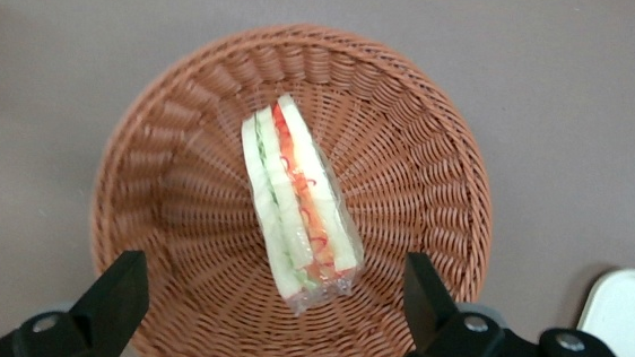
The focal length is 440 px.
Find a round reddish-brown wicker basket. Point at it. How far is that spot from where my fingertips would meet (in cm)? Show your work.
Where the fingertips would meet: at (279, 260), depth ≈ 16.3 cm
Round reddish-brown wicker basket: at (172, 147), depth ≈ 35.2 cm
Ahead = object depth − fingertip depth = 35.2 − 16.3 = 18.9 cm
Right of the fingertips ≈ -10.0 cm
Down from the fingertips ≈ -3.0 cm
Straight-line distance = √(ahead² + right² + down²) = √(18.9² + (-10.0)² + (-3.0)²) = 21.6 cm
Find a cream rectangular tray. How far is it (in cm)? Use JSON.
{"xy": [629, 319], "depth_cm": 38.6}
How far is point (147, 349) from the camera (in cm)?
31.8
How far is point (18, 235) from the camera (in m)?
0.362
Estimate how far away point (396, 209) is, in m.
0.361
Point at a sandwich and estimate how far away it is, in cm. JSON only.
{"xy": [297, 206], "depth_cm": 26.9}
